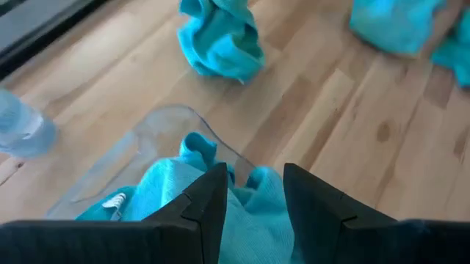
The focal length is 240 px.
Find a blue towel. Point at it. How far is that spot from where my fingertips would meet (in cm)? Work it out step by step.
Where the fingertips would meet: pixel (258, 175), depth ~ 11.0 cm
Blue towel: pixel (217, 36), depth ~ 31.6 cm
Forward = object depth - fingertip depth = 31.6 - 11.0 = 20.6 cm
Right of the fingertips ~ -3.5 cm
Down from the fingertips ~ -15.0 cm
Straight-line distance = sqrt(forward**2 + right**2 + down**2) = sqrt(20.6**2 + (-3.5)**2 + (-15.0)**2) = 25.7 cm
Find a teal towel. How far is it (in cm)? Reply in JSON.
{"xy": [451, 55], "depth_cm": 40.5}
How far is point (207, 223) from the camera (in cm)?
6.3
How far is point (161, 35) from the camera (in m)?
0.37
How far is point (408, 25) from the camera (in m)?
0.38
